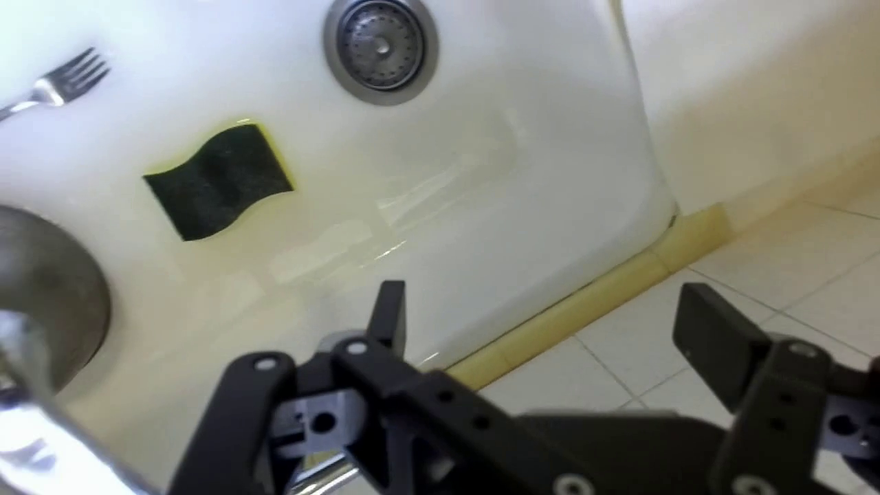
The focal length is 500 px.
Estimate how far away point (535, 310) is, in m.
0.43
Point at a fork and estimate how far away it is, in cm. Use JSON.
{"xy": [65, 79], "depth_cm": 43.4}
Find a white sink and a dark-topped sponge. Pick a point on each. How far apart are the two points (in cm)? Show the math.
White sink: at (584, 138), depth ≈ 46.0 cm
Dark-topped sponge: at (218, 181), depth ≈ 46.9 cm
Difference across the image ≈ 34.0 cm
Depth difference = 46.9 - 46.0 = 0.9 cm
Distance = sqrt(difference across the image^2 + depth difference^2) = sqrt(34.0^2 + 0.9^2) = 34.0 cm
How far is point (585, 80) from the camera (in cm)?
41.7
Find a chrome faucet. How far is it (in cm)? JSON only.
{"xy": [45, 447], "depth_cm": 15.0}
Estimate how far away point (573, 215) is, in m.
0.47
